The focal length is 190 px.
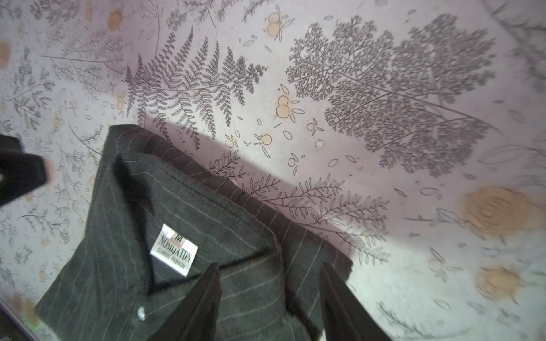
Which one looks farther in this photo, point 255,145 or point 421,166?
point 255,145

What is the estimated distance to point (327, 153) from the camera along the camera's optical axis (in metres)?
0.14

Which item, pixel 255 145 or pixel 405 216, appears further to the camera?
pixel 255 145

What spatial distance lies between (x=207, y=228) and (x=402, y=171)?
0.14 metres

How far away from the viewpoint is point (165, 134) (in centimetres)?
18.8

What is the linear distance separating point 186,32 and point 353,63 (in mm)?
149

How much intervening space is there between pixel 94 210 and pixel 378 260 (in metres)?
0.22

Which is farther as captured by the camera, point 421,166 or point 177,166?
point 177,166

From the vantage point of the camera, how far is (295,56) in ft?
0.47

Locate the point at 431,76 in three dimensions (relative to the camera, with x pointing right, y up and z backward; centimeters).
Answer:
(10.0, 5.2, -11.9)

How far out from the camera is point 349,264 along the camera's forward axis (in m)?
0.13

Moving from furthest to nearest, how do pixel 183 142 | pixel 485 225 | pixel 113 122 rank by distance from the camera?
pixel 113 122, pixel 183 142, pixel 485 225

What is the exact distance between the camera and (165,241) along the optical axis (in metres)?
0.14

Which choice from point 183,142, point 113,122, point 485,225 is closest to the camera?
point 485,225

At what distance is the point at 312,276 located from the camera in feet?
0.41

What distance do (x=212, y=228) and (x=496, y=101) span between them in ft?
0.61

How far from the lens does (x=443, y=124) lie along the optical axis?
118mm

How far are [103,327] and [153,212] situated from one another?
4.02 inches

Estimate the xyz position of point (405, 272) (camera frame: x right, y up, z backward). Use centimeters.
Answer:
(9.0, -6.7, -12.7)

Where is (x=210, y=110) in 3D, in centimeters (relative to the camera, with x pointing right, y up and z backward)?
(-5.3, 4.6, -17.0)

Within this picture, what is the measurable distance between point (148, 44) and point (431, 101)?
24.6 cm

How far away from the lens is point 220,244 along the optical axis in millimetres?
130

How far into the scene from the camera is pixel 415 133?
12.2cm
